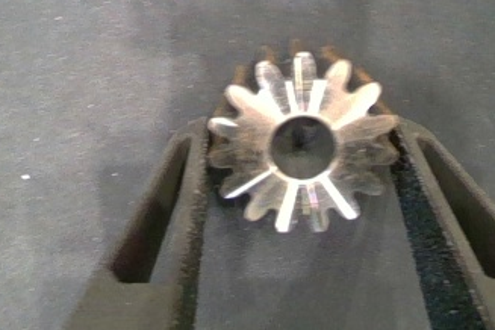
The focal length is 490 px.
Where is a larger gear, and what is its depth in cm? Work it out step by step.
Location: (301, 152)
Edges: (300, 50), (307, 220)
Span in the image = √((307 - 300)² + (220 - 50)²) = 170 px
Physical span ≈ 3.7 cm
Depth = focal length · physical span / span in the image = 490 · 3.7 / 170 = 10.7 cm
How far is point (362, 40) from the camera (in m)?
0.124
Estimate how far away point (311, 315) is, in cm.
15.2
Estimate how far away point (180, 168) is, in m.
0.104
